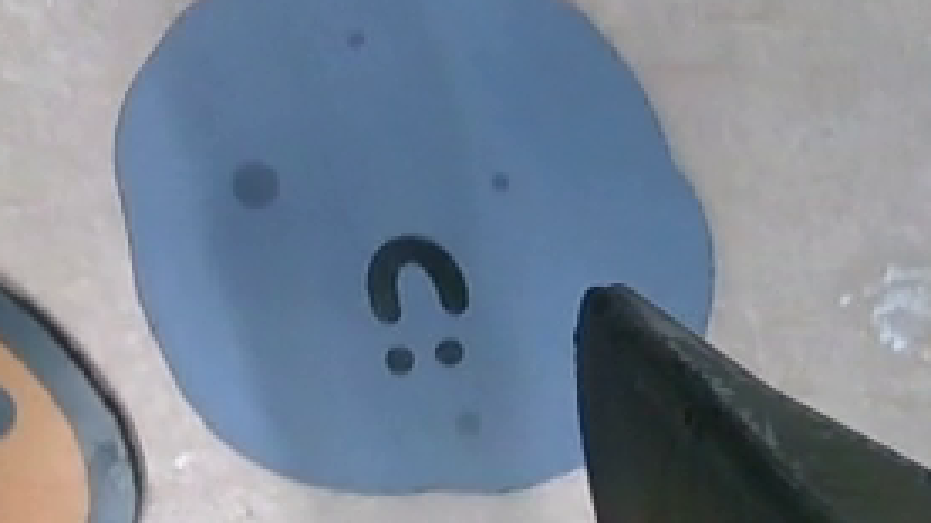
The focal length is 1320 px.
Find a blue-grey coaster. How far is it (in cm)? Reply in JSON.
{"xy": [392, 156], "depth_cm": 19.3}
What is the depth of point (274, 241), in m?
0.197
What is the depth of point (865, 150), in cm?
18.4
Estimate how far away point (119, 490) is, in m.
0.206
